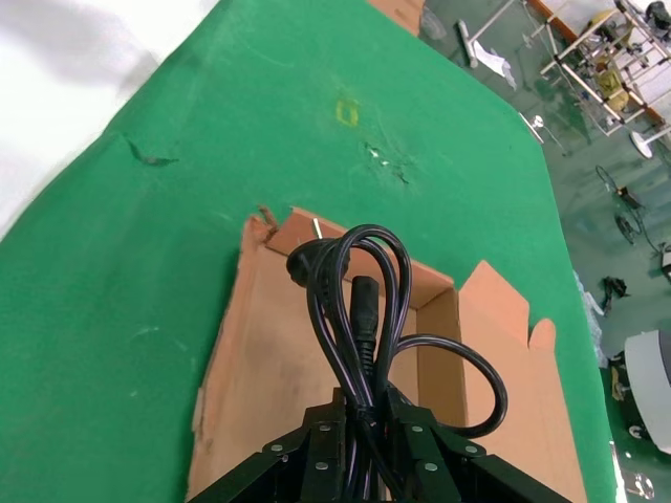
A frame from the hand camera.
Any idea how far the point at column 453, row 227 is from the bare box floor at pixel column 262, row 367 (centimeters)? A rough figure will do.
~32 cm

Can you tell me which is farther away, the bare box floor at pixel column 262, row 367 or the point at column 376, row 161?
The point at column 376, row 161

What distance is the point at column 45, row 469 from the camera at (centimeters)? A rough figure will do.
~22 cm

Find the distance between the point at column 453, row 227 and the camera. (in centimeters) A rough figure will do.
~53 cm

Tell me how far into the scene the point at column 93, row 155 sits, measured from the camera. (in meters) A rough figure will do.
~0.30 m

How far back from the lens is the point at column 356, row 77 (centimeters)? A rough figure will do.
~56 cm

